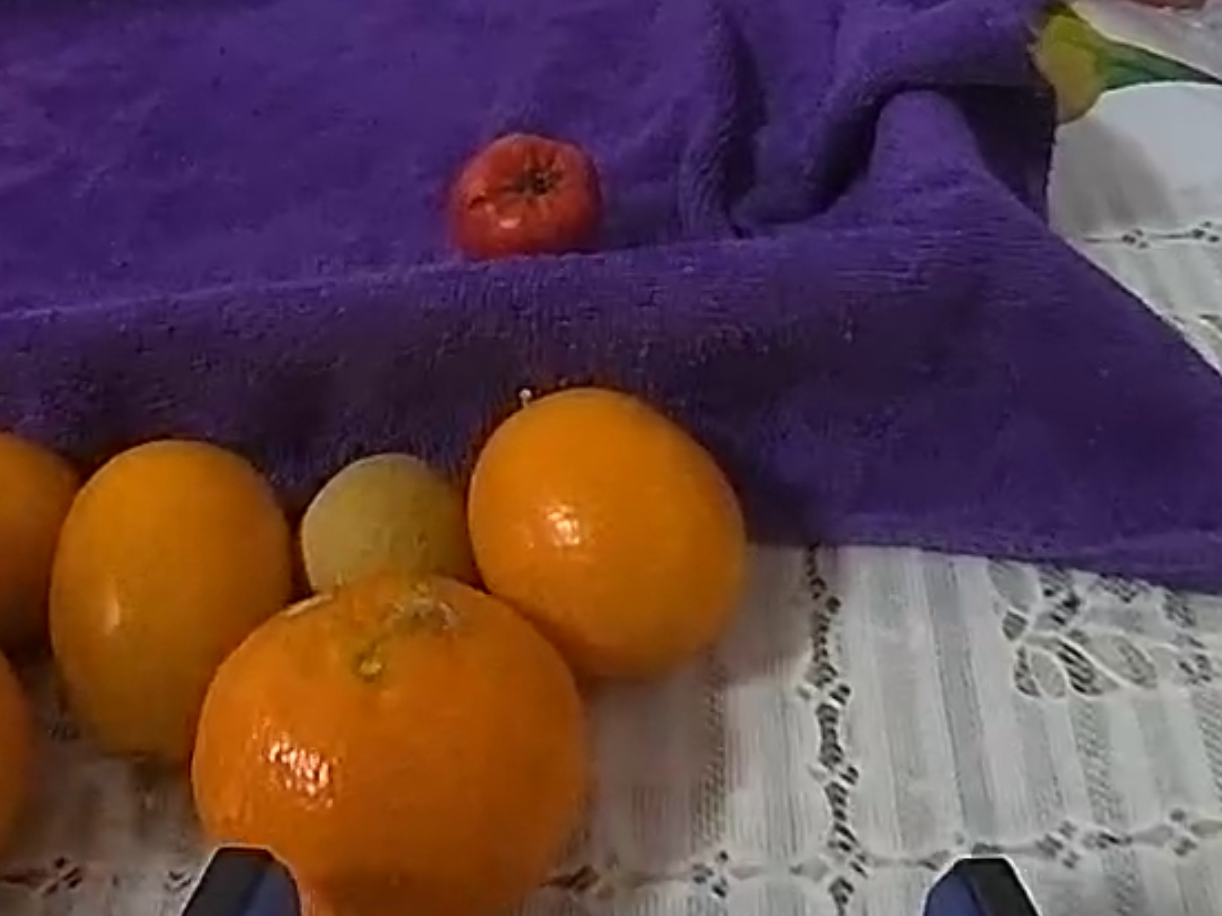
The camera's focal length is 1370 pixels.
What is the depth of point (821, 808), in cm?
15.5
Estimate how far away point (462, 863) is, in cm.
13.1
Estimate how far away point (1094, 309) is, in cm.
16.7
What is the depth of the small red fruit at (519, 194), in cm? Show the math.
True size ≈ 2.4 cm
Edge pixels: (449, 200), (599, 188)
Size in the image = √((599 - 449)² + (200 - 188)²) = 150 px
Distance from the camera = focal length · true size / size in the image = 1370 · 2.4 / 150 = 21.9 cm
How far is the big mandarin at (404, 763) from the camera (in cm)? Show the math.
True size ≈ 4.0 cm
Edge pixels: (259, 627), (536, 886)
Size in the image = √((536 - 259)² + (886 - 627)²) = 379 px
Distance from the camera = focal length · true size / size in the image = 1370 · 4.0 / 379 = 14.5 cm
